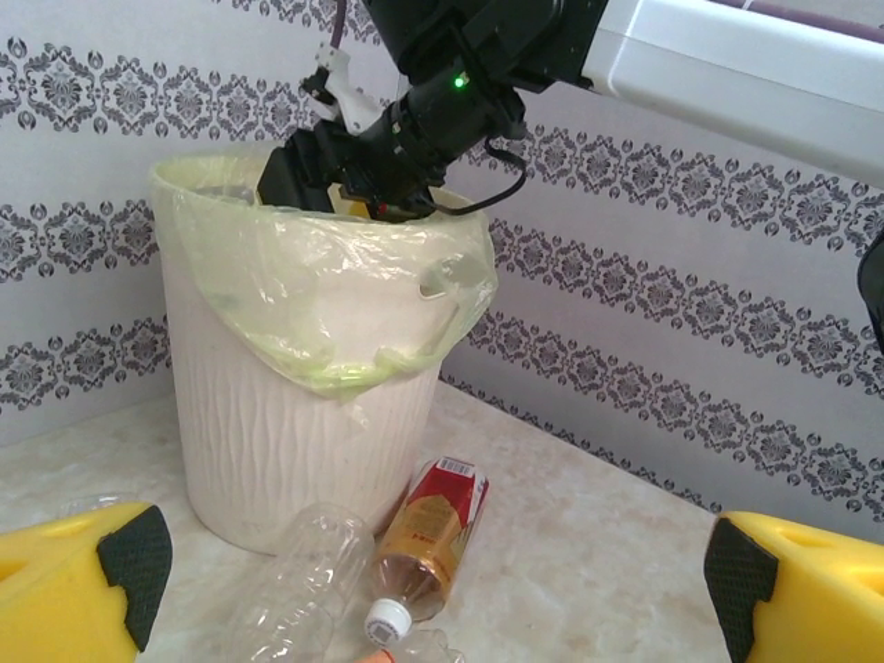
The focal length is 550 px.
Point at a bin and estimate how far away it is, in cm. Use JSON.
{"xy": [314, 323], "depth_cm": 35.2}
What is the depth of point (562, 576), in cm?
49.5
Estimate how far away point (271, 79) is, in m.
0.632
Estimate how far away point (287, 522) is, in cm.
44.6
